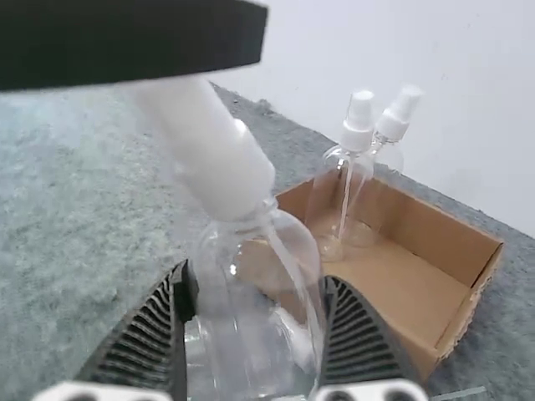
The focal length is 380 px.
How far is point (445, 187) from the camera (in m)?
0.481
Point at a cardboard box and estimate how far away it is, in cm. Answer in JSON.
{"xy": [424, 276], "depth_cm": 33.7}
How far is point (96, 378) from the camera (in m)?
0.077
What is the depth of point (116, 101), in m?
0.542
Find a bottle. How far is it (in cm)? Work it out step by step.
Location: (346, 160)
Edges: (322, 167), (365, 182)
Span in the image = sqrt((365 - 322)**2 + (182 - 167)**2) = 46 px
Real span ~ 3.7 cm
Depth = focal length * real span / span in the image = 380 * 3.7 / 46 = 30.6 cm
